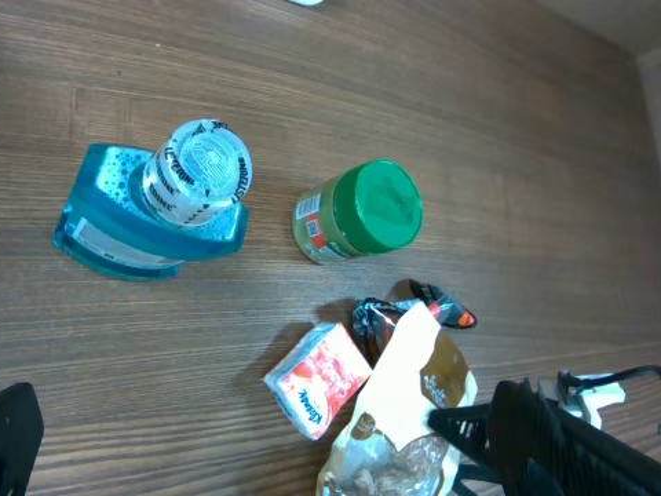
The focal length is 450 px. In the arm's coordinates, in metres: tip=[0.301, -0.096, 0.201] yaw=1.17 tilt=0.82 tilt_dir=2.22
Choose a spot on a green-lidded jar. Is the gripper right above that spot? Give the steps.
Green-lidded jar: pixel (358, 214)
Where the gripper would land: (100, 368)
Error right in the picture: about 0.144 m
Error up in the picture: about 0.103 m
Picture right, in the arm's axes = (cos(yaw), sin(yaw)) = (cos(1.17), sin(1.17)) = (0.390, 0.921)
Picture up, in the arm's axes = (-sin(yaw), cos(yaw)) = (-0.921, 0.390)
Move = error right * picture right + error up * picture up = 0.144 * (0.390, 0.921) + 0.103 * (-0.921, 0.390) = (-0.039, 0.173) m
Goal = tip + move = (0.301, -0.096) + (-0.039, 0.173) = (0.262, 0.077) m
Distance to move = sqrt((-0.039)^2 + 0.173^2) = 0.177 m
Lined up (within 0.02 m)? 0.177 >= 0.02, so no
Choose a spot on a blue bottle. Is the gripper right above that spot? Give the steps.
Blue bottle: pixel (153, 215)
Where the gripper would land: (100, 368)
Error right in the picture: about -0.008 m (as if seen from straight overhead; perspective puts the point's pixel right of the landing spot)
Error up in the picture: about 0.062 m
Picture right, in the arm's axes = (cos(yaw), sin(yaw)) = (cos(1.17), sin(1.17)) = (0.390, 0.921)
Picture up, in the arm's axes = (-sin(yaw), cos(yaw)) = (-0.921, 0.390)
Move = error right * picture right + error up * picture up = -0.008 * (0.390, 0.921) + 0.062 * (-0.921, 0.390) = (-0.060, 0.017) m
Goal = tip + move = (0.301, -0.096) + (-0.060, 0.017) = (0.241, -0.079) m
Distance to move = sqrt((-0.060)^2 + 0.017^2) = 0.062 m
Lined up (within 0.02 m)? 0.062 >= 0.02, so no
